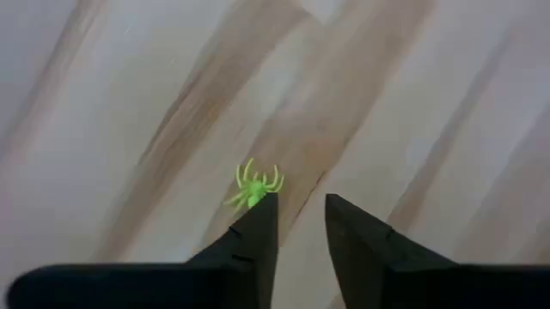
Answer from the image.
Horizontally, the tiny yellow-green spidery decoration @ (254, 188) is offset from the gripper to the left.
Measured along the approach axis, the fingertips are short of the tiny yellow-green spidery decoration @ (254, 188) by 0.036m.
